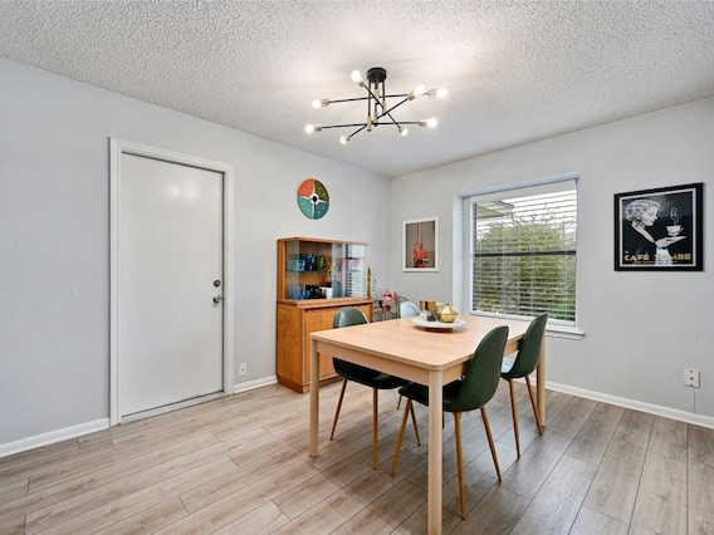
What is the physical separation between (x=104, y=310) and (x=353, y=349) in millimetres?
1893

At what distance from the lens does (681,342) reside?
2.68 m

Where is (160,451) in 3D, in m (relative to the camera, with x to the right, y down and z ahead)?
(-1.27, 1.19, 2.08)

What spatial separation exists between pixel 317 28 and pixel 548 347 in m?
3.32

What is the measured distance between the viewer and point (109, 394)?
7.70 ft

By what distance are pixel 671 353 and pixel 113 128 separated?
4.61m

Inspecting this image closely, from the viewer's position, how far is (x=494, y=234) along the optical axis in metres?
3.92

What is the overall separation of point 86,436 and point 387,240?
373 centimetres

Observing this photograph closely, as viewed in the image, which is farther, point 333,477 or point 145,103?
point 145,103

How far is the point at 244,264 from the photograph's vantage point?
3.14 meters

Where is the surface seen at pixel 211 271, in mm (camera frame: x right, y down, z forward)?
(-1328, 41, 2955)

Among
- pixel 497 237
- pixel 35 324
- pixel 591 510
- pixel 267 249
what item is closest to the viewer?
pixel 591 510

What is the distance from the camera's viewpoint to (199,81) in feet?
7.37

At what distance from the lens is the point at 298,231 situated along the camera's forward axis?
11.7 feet

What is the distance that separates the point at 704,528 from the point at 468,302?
8.88 ft

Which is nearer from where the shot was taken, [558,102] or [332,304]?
[558,102]

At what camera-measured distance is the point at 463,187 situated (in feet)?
13.0

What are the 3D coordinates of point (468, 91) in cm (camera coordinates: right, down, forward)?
(79, -126, 241)

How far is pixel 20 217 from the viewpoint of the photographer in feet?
6.61

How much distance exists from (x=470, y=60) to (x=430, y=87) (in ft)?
1.11

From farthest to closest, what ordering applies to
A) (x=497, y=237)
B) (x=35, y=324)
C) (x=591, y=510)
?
1. (x=497, y=237)
2. (x=35, y=324)
3. (x=591, y=510)

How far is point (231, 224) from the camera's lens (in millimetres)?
3021

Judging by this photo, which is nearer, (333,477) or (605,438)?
(333,477)
